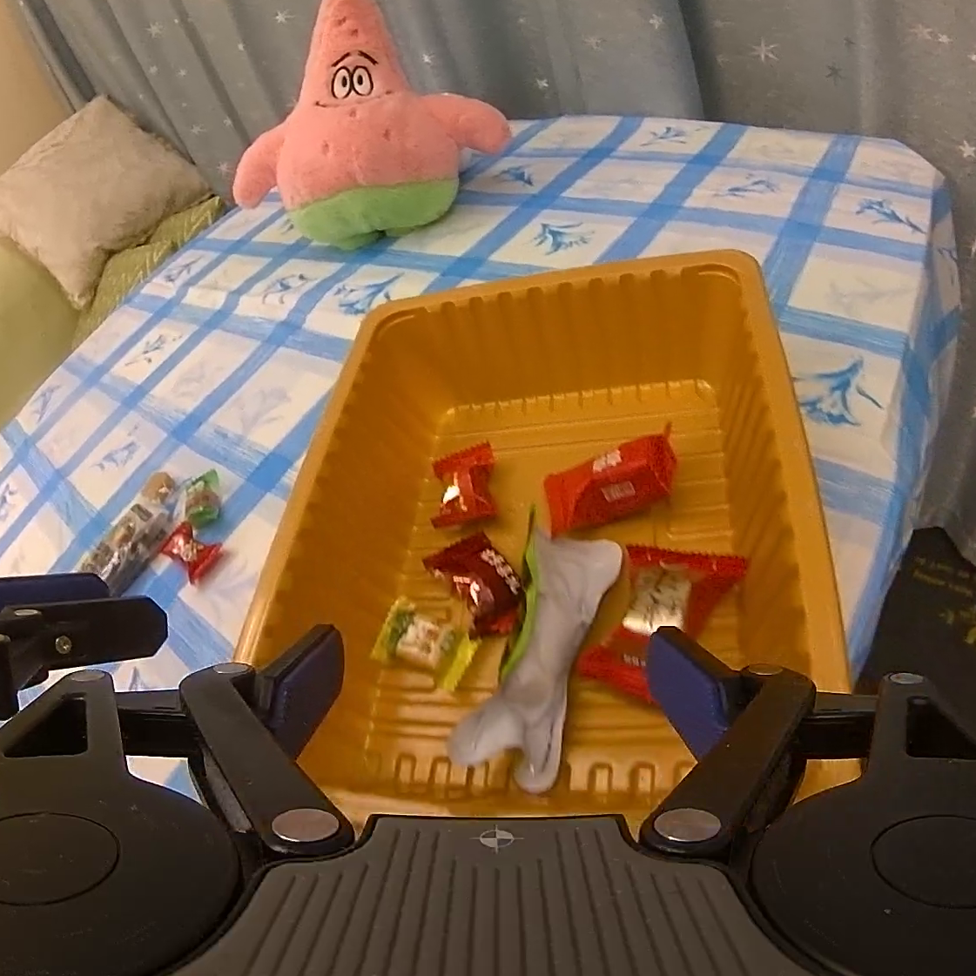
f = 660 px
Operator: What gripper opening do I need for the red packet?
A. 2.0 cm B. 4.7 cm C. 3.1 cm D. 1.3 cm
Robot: C
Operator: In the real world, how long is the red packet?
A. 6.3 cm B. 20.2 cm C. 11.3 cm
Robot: A
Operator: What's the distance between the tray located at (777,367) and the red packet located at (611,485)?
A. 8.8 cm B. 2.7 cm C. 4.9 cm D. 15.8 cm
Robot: A
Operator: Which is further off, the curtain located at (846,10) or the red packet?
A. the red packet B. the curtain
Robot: B
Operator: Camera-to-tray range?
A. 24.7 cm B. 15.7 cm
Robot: A
